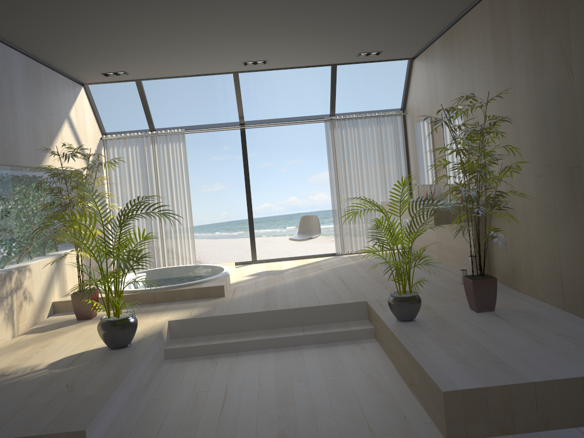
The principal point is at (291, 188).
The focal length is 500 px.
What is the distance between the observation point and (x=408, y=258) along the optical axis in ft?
12.2

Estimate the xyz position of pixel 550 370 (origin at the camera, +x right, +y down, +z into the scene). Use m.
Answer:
(1.42, 1.00, 2.77)

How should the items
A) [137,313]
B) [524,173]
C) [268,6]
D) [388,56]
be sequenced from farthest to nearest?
[388,56] > [137,313] > [268,6] > [524,173]

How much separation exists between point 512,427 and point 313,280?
3413mm

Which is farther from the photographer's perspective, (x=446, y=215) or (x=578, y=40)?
(x=446, y=215)

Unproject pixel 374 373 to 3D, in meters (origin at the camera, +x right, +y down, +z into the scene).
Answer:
(0.60, 1.33, 3.63)

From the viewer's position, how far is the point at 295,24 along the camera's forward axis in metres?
5.13

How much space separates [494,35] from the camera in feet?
15.1

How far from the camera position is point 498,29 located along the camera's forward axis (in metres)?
4.50

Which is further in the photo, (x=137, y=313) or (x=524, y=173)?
(x=137, y=313)

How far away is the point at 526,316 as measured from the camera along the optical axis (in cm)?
379

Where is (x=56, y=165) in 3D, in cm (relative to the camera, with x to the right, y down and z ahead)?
(-269, -26, 576)

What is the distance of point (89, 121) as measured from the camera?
7.00m

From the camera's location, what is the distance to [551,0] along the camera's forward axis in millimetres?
3668

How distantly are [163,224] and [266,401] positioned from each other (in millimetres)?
4594

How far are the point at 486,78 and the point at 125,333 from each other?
3928mm

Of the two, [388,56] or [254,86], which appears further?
[254,86]

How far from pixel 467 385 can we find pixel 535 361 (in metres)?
0.53

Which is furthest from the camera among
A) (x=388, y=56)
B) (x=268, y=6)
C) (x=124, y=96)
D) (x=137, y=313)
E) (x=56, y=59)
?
(x=124, y=96)

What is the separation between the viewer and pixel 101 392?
3.03 metres

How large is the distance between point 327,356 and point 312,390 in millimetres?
657

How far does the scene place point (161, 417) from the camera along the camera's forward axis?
3223 mm

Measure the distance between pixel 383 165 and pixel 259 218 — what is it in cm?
1067
